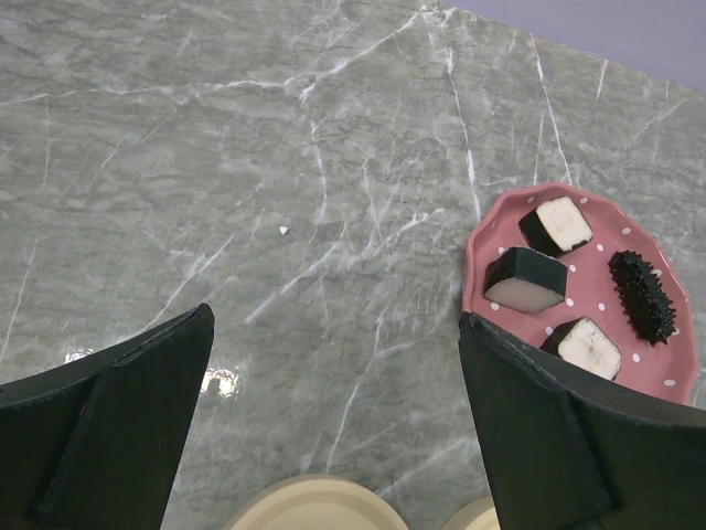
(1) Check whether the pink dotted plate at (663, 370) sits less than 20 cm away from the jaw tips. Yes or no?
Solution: no
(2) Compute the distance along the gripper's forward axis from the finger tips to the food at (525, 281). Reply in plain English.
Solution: Looks like 8.4 cm.
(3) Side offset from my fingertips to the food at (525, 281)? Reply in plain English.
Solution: That's 11.3 cm right.
